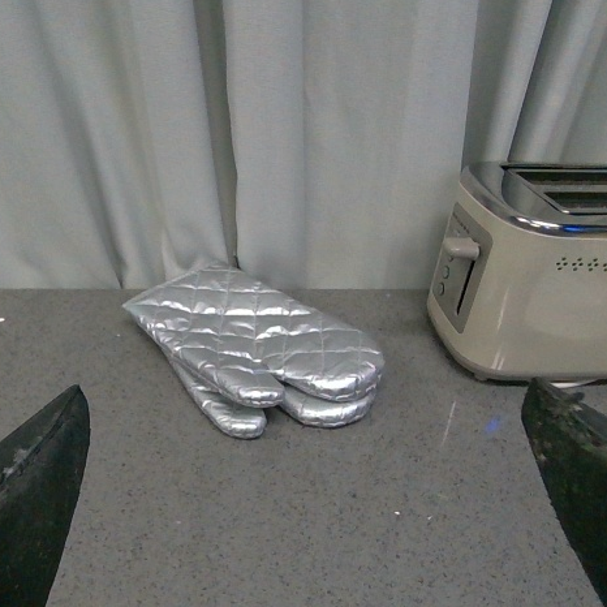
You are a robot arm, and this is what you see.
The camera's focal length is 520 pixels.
TCP approach distance the toaster: 32.6 cm.
L/R of the toaster w.r.t. gripper: Right.
